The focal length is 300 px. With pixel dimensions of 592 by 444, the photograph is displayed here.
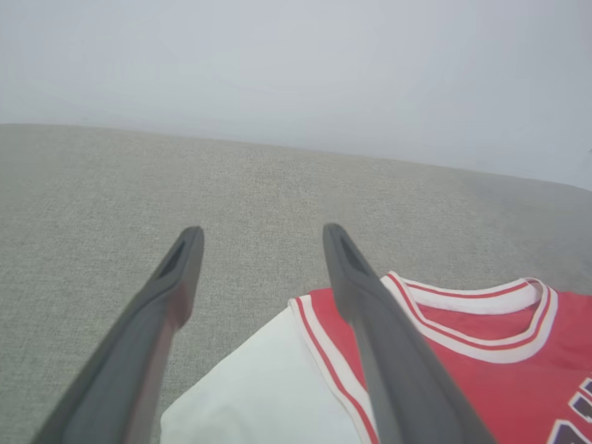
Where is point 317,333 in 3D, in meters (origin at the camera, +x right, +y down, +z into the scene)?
(0.015, 0.077, 0.212)

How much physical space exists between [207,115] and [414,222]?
1.327ft

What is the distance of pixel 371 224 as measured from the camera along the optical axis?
1.056ft

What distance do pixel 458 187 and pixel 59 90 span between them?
0.660 metres

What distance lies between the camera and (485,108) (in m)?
0.605

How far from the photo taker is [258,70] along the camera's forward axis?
50.2 cm

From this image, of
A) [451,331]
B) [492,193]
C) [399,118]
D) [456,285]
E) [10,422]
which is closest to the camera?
[10,422]

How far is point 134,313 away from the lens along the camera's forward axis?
0.068m

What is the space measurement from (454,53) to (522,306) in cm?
45.2

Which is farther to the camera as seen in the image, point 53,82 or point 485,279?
point 53,82

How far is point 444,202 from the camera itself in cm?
38.9

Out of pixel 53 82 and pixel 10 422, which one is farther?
pixel 53 82

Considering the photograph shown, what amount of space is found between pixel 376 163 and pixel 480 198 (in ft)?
0.477

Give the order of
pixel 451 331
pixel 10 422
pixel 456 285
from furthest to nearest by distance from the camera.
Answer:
pixel 456 285
pixel 451 331
pixel 10 422

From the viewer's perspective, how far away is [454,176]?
46.3 centimetres

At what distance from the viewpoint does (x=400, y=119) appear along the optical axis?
596 mm

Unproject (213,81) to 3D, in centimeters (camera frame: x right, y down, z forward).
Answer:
(-14.3, -24.2, 50.2)

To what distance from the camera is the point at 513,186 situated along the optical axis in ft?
1.579

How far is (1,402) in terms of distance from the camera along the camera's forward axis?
150mm

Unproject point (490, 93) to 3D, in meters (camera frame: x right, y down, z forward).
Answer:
(0.373, -0.247, 0.585)

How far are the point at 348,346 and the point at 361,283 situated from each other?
0.146 meters

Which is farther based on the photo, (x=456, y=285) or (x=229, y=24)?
(x=229, y=24)

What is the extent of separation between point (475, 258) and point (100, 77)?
0.602m
